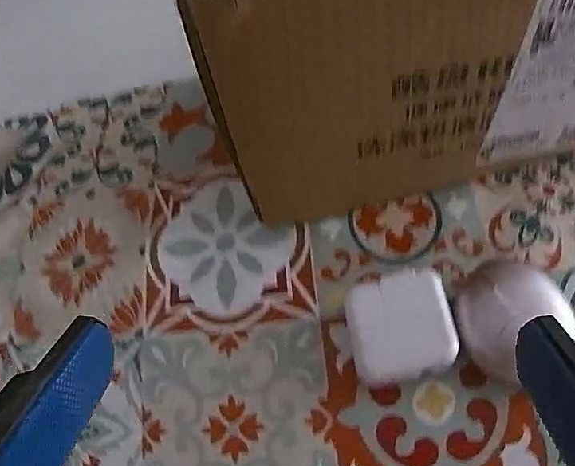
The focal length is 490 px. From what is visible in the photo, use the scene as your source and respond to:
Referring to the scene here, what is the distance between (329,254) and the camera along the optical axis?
0.831 ft

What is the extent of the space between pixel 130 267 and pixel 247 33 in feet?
0.534

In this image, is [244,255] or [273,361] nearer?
[273,361]

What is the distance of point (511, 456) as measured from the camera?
0.616 ft

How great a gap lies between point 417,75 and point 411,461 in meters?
0.164

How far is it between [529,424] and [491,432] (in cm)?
1.9

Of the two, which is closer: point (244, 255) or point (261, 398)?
point (261, 398)

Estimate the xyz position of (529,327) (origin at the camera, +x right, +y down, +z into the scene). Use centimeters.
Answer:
(5.6, 2.3, 10.4)

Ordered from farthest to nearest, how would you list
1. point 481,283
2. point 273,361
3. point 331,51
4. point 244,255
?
1. point 244,255
2. point 273,361
3. point 481,283
4. point 331,51

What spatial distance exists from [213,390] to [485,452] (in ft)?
0.424

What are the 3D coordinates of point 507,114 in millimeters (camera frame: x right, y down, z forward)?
(103, -54, 209)

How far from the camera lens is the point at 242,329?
24.1cm

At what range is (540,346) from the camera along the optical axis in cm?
9.7

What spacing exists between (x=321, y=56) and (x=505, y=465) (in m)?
0.189

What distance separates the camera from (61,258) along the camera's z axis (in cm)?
27.8

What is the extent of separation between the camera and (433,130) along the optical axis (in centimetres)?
21.0

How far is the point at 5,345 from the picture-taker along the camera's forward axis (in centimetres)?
25.4

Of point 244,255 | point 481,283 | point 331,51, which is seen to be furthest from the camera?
point 244,255

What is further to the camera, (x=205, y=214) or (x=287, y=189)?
(x=205, y=214)

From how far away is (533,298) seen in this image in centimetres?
19.3

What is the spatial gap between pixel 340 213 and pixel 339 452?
122 mm

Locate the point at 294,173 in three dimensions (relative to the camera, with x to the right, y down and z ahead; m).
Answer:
(0.003, -0.027, 0.222)

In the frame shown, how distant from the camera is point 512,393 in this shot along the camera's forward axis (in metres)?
0.202
